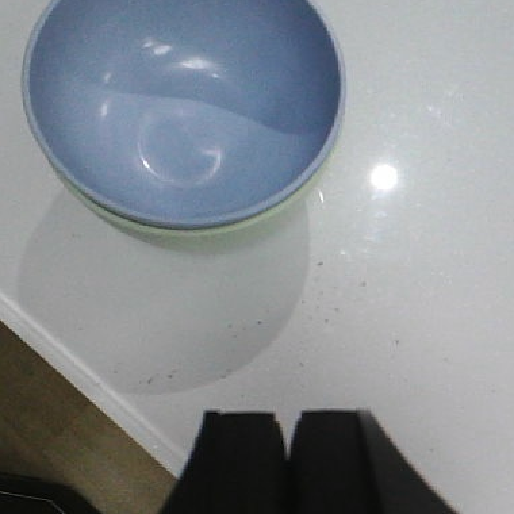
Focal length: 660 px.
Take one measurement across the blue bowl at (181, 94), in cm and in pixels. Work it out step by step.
Physical size ≈ 13.2 cm
Edge pixels: (25, 101), (341, 101)
Size in pixels = 341 - 25 = 316 px
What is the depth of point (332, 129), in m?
0.281
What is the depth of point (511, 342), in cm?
31.8
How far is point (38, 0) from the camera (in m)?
0.397
